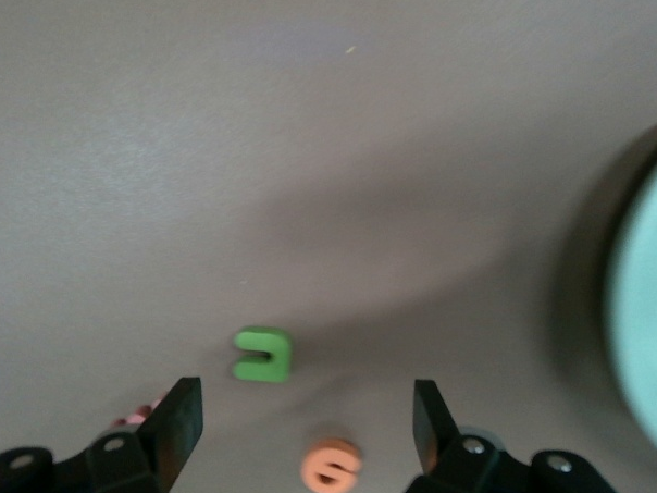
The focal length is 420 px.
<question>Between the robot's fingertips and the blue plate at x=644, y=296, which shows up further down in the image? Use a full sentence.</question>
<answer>The robot's fingertips are further down in the image.</answer>
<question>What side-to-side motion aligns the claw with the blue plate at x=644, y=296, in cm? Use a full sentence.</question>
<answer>To be in line with the blue plate at x=644, y=296, the fingertips should slide 14.8 centimetres to the right.</answer>
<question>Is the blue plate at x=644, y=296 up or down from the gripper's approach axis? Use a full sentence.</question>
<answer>To aim directly at the blue plate at x=644, y=296, the end effector must shift, in its own frame, up.</answer>
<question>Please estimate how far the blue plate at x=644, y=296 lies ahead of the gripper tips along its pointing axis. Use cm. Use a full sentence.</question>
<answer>Along the tool axis, the blue plate at x=644, y=296 sits beyond the tool tip by 2.6 centimetres.</answer>
